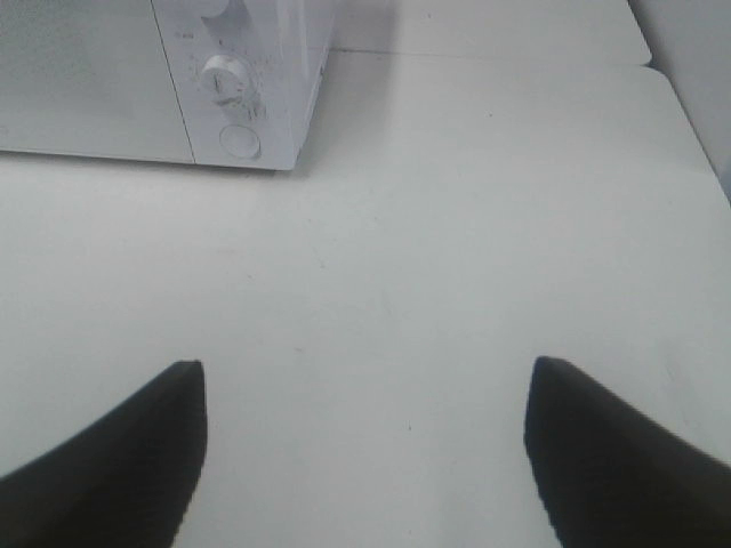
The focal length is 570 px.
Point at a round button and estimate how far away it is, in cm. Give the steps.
Pixel: (240, 142)
Opposite edges: (221, 142), (259, 142)
Size in the image = 259 − 221 = 38 px
Actual size ≈ 3.5 cm
Distance from the camera = focal length × actual size ÷ size in the image = 570 × 3.5 ÷ 38 = 52.5 cm
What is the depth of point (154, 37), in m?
0.438
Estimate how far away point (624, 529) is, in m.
0.083
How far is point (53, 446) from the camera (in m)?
0.370
